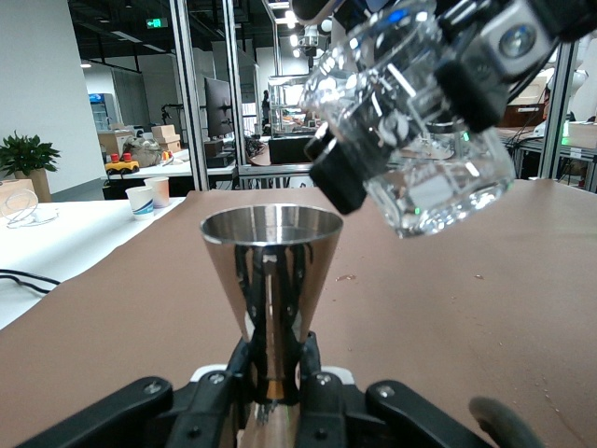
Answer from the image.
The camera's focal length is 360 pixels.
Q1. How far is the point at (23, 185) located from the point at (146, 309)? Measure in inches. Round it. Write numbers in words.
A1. forty inches

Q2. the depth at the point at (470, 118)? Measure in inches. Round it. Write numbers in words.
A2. six inches

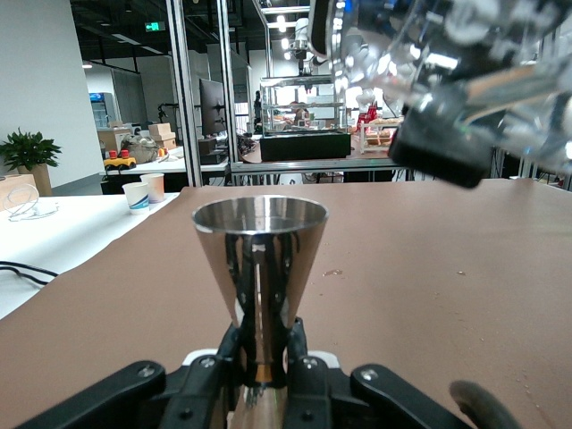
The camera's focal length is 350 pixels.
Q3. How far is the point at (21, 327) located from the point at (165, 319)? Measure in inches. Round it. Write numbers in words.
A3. seven inches

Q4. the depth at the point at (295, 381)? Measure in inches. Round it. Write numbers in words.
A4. four inches

